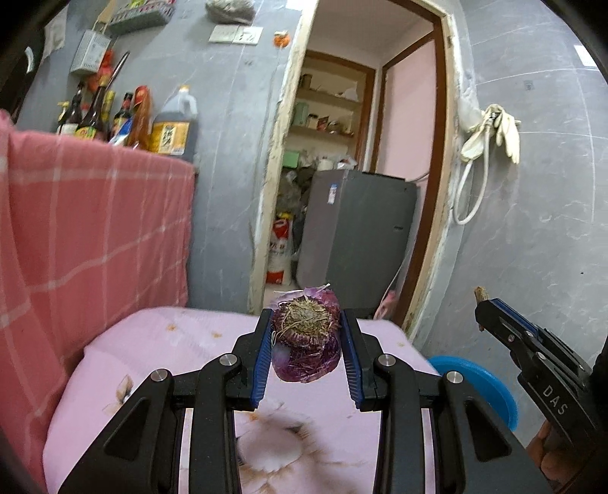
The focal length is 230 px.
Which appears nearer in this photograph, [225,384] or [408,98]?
[225,384]

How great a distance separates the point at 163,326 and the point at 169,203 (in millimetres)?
279

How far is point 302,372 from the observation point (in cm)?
9.8

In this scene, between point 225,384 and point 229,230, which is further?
point 229,230

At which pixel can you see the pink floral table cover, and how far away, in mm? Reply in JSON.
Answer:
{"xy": [160, 353], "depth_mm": 215}

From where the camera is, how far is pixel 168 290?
49.1 cm

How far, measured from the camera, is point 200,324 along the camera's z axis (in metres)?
0.296

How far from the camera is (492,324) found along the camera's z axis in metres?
0.117

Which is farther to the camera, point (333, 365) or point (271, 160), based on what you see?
point (271, 160)

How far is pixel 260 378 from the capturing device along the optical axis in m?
0.076

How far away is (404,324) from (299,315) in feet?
3.530

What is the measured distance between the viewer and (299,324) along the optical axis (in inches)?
3.96

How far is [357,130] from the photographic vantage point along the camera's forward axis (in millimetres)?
1871

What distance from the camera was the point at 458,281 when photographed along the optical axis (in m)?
0.873

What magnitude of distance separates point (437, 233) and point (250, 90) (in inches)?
35.40

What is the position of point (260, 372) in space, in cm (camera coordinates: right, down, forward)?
(-1.7, 4.3, 7.8)

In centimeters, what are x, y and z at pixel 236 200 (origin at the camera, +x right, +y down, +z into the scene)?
(-21.1, -17.1, 67.5)

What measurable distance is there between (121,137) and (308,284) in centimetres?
126.2
